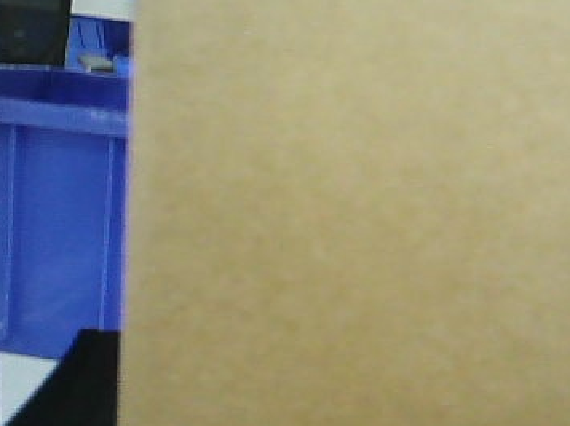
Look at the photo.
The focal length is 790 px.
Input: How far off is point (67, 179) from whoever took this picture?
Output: 512 millimeters.
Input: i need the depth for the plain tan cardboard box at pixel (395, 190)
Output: 76 millimeters.
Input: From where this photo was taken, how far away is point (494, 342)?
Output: 79 millimeters.
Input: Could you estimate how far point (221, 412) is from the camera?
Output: 83 millimeters.
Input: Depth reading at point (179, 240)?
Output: 80 millimeters.
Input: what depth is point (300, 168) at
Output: 77 millimeters.
